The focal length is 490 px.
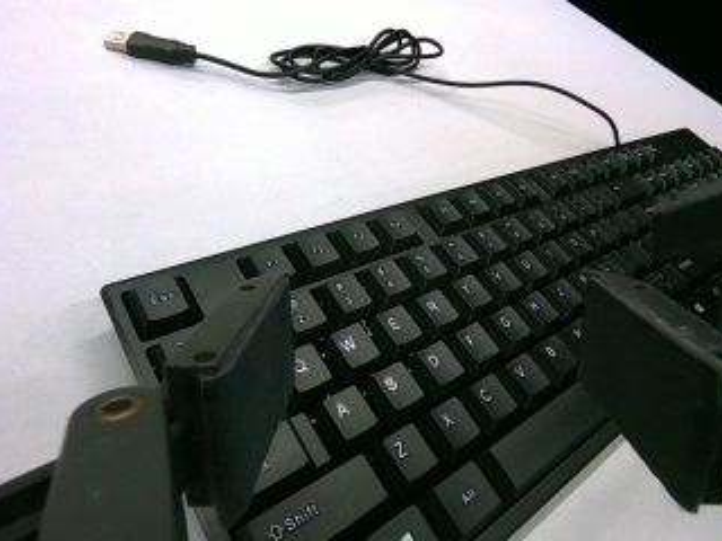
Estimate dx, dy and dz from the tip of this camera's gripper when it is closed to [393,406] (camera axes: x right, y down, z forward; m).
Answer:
(-0.008, 0.035, 0.040)

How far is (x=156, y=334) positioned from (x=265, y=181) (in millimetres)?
106

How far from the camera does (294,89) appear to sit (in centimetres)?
30.1

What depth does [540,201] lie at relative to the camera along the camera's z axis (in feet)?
0.83

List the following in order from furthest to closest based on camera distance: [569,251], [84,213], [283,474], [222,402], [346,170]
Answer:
[346,170] > [569,251] > [84,213] > [283,474] > [222,402]

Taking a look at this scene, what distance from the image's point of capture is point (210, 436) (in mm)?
69

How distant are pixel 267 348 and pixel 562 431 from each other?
0.12 meters

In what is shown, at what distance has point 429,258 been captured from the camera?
19.8cm

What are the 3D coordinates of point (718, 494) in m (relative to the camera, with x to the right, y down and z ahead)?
(0.052, 0.033, 0.067)

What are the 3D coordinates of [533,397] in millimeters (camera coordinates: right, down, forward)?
(61, 45, 170)

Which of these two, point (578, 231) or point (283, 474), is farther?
point (578, 231)

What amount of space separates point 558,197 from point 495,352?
0.12 metres

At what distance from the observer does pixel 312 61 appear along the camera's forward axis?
0.30 meters

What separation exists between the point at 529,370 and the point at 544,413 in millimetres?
16

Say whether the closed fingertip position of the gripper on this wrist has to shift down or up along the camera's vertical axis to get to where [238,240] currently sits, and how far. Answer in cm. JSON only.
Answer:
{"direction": "up", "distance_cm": 2.0}

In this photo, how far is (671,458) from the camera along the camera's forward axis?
72mm

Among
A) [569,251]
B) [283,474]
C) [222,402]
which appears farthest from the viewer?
[569,251]

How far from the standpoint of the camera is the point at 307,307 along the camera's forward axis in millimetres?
169

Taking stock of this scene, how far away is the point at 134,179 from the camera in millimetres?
218

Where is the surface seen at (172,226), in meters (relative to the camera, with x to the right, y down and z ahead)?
(-0.076, -0.018, 0.206)

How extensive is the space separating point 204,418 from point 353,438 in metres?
0.08

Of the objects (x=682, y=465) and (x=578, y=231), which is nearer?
(x=682, y=465)

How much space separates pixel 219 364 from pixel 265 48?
304mm

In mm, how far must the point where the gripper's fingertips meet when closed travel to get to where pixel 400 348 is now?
59

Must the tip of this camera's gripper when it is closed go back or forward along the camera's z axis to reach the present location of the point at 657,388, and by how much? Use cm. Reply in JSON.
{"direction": "back", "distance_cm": 3.8}

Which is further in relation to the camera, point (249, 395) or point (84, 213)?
point (84, 213)

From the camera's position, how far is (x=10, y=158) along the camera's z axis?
0.21 m
